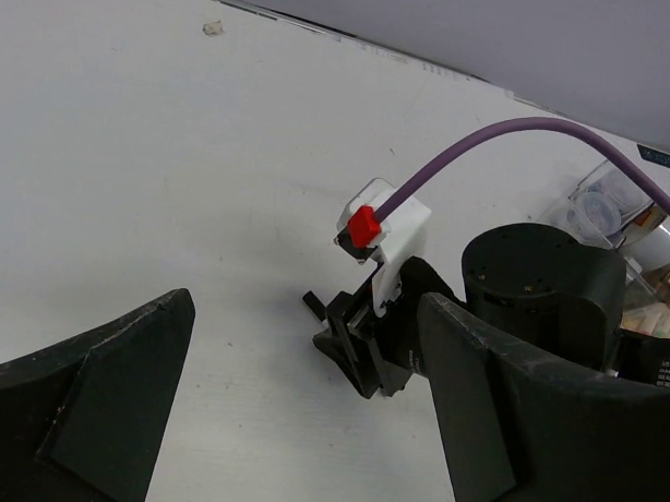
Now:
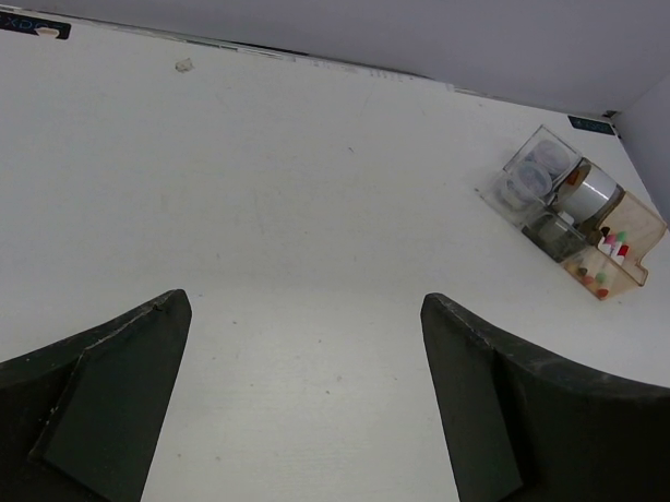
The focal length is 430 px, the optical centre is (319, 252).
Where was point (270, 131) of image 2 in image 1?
[302, 117]
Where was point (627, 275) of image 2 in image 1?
out of view
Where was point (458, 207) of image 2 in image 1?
hidden
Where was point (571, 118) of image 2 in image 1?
[640, 147]
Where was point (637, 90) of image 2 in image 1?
out of view
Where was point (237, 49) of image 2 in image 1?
[276, 19]
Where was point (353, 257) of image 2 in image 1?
hidden
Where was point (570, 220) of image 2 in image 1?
[638, 268]
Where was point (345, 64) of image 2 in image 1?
[396, 53]
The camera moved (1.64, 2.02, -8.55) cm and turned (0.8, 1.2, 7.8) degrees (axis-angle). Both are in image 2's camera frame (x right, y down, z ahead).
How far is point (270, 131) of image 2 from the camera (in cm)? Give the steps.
Match in image 1: (302, 117)
Lens distortion: small
With the camera's turn undone = (302, 117) rotated by (-0.8, -1.2, -7.8) degrees = (275, 128)
Parallax in x = 275 − 270 = 5 px, too small to triangulate
Depth ≈ 59.5 cm
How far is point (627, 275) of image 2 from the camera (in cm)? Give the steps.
Match in image 1: out of view, so can't triangulate
Depth ≈ 56.9 cm
